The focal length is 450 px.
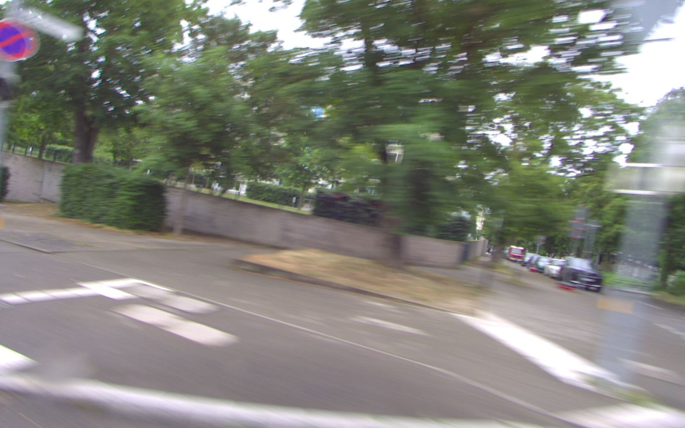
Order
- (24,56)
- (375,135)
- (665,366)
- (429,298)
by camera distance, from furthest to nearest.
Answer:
(375,135) > (429,298) > (665,366) > (24,56)

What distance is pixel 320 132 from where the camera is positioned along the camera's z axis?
1194cm

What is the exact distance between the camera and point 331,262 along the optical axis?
35.5 ft

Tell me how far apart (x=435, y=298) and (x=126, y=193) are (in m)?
9.90

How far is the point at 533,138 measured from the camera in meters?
10.5

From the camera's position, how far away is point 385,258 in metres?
10.6

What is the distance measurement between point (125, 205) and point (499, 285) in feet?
38.4

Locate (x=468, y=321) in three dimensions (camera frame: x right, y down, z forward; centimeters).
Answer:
(209, 172, 754)

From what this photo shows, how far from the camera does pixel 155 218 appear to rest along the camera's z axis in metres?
14.0

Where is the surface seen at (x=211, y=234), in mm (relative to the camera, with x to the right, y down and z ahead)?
(-4773, 715, 16086)

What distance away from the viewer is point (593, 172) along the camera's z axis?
2540cm

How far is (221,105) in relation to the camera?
12.3 m

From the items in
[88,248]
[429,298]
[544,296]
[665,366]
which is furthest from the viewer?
[544,296]

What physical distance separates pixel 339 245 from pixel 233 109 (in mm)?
5253

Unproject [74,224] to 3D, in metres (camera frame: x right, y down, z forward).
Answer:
(-8.62, 0.33, 13.96)

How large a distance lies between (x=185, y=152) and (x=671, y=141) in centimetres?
1128

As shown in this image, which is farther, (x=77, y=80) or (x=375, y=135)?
(x=77, y=80)

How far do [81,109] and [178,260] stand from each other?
10.0 meters

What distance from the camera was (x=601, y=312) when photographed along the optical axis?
12.2 m

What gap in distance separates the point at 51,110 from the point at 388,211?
13.9 metres

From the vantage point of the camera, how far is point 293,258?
10.7m

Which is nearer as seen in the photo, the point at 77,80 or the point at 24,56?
the point at 24,56

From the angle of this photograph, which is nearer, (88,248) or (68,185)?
(88,248)
